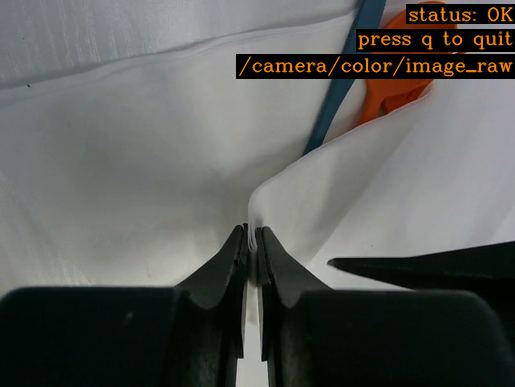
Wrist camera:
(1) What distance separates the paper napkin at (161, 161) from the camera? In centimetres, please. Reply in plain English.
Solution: The paper napkin at (161, 161) sits about 12.6 cm away.
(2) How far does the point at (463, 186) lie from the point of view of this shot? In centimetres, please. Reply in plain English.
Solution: Roughly 30.0 cm.
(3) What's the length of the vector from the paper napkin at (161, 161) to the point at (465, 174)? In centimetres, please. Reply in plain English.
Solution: It comes to 28.1 cm.
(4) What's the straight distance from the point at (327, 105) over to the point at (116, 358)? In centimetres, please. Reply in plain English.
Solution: Roughly 14.6 cm.
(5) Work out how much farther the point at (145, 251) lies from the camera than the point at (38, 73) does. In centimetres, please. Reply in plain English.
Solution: Something like 5.4 cm.
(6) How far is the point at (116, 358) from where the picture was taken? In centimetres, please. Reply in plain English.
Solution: Its depth is about 3.0 cm.
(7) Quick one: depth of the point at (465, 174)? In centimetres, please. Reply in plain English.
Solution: 28.8 cm or so.
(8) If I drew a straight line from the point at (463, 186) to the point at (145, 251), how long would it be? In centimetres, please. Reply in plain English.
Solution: 29.5 cm
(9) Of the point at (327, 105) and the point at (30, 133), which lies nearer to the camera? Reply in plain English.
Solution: Closer: the point at (30, 133)
